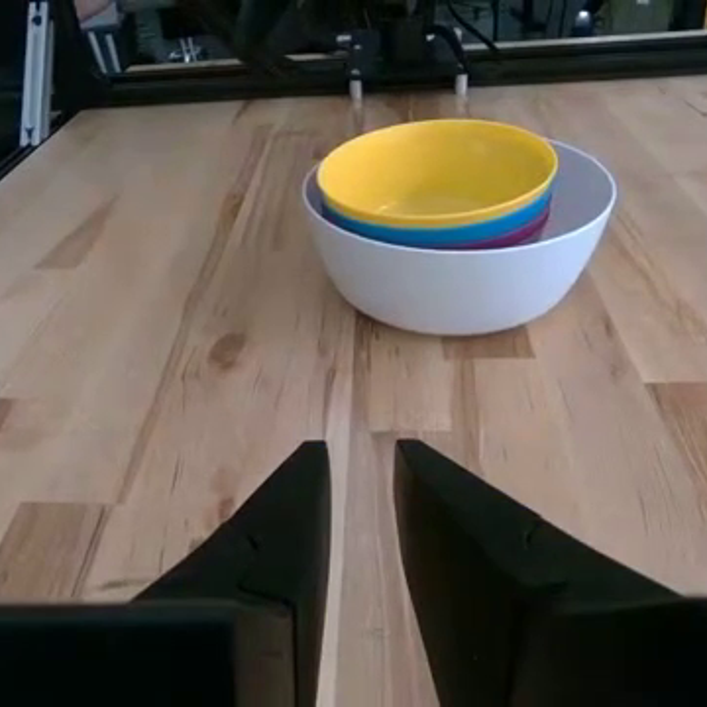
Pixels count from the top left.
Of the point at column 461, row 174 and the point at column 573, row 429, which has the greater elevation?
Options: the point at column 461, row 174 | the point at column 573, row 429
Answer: the point at column 461, row 174
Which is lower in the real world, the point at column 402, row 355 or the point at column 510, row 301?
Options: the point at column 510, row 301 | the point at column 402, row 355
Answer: the point at column 402, row 355
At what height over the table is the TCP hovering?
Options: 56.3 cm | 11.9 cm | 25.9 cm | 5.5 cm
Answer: 11.9 cm
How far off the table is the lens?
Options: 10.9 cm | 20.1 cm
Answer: 20.1 cm
